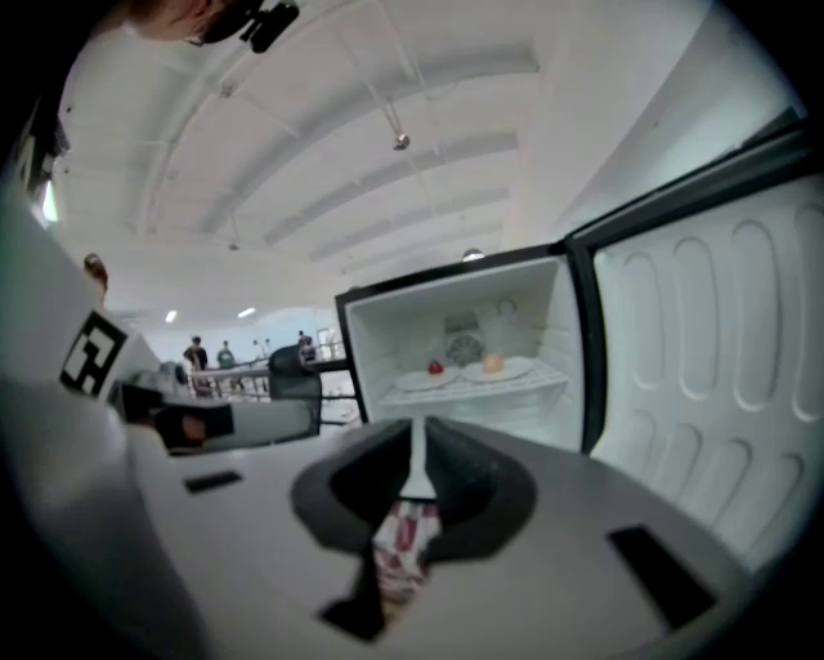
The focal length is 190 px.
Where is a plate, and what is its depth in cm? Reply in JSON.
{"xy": [416, 382], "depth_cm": 42.5}
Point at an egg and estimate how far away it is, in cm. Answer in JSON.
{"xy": [493, 362], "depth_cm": 38.3}
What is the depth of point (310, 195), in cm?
281.5
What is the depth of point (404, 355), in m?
0.53
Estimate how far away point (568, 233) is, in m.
0.21
